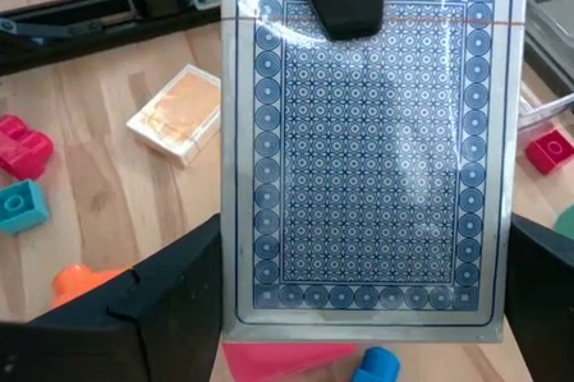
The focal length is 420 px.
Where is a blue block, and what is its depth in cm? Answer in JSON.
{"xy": [19, 211], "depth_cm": 33.1}
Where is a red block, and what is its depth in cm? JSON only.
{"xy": [17, 147], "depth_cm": 35.0}
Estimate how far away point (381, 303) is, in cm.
9.1
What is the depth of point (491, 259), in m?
0.09
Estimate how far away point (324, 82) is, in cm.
8.8
